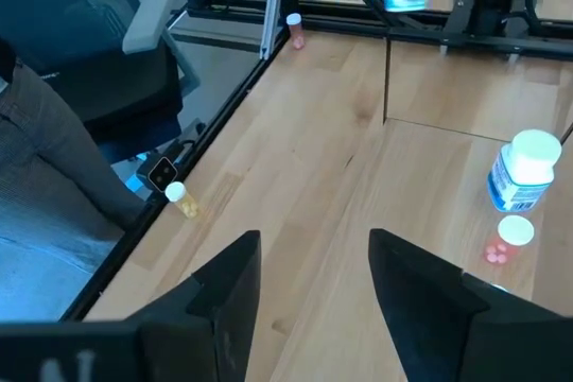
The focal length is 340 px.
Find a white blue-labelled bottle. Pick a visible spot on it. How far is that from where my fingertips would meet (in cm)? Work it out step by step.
Where the fingertips would meet: at (319, 247), depth ≈ 10.9 cm
White blue-labelled bottle: at (520, 176), depth ≈ 32.3 cm
Forward = object depth - fingertip depth = 32.3 - 10.9 = 21.4 cm
Right of the fingertips ≈ 21.2 cm
Down from the fingertips ≈ -3.0 cm
Distance = √(forward² + right² + down²) = √(21.4² + 21.2² + (-3.0)²) = 30.3 cm
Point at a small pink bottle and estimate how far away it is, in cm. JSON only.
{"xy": [514, 237], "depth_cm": 29.6}
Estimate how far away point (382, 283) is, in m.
0.097
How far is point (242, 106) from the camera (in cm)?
62.1
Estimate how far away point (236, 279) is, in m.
0.072
